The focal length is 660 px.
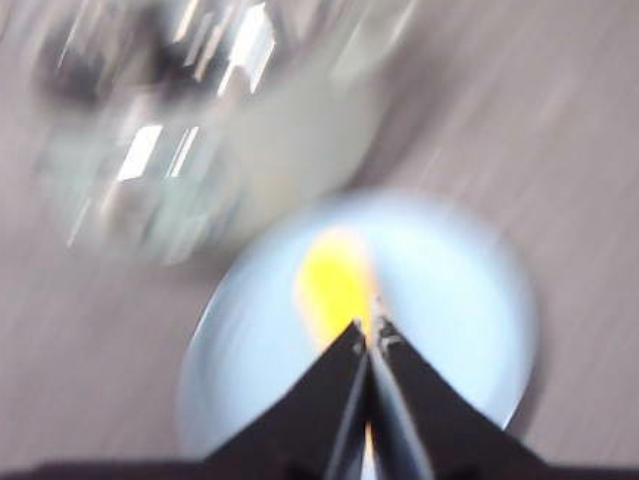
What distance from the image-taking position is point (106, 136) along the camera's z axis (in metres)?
0.387

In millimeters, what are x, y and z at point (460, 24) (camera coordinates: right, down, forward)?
(134, -206, 616)

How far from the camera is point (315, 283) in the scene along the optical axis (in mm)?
406

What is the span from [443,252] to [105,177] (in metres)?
0.215

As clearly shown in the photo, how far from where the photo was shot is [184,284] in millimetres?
472

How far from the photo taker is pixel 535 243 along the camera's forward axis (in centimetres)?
43.9

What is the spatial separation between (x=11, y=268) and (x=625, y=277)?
16.97 inches

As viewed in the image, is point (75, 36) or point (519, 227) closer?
point (519, 227)

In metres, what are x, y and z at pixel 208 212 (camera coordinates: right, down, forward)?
(-0.068, -0.017, 0.417)

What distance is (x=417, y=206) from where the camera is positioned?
18.86 inches

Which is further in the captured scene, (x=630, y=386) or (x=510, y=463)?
(x=630, y=386)

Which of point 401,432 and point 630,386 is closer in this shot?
point 401,432

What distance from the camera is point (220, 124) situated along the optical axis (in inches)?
15.07

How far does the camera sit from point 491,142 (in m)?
0.508

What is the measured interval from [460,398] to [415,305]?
32.7cm

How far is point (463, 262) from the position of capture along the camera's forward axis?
42.5 centimetres

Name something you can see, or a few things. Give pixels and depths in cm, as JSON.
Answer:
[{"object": "steamer", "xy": [258, 150], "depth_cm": 40.4}, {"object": "plate", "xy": [463, 299], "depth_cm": 41.5}]

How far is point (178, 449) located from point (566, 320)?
24.1 cm
